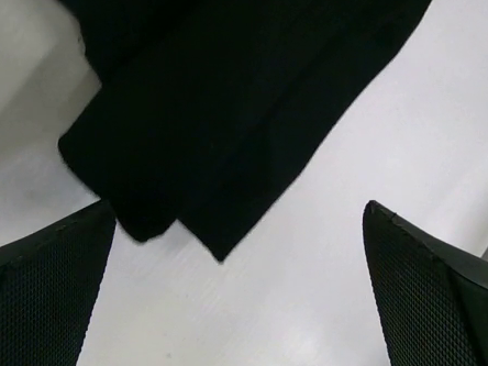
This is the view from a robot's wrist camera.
Operator: Give me the side offset to the garment at x=273, y=22, measured from the fingertips.
Robot: Right 0.5in.
Operator: Let me know the depth of the garment at x=273, y=22.
Robot: 7.1in.
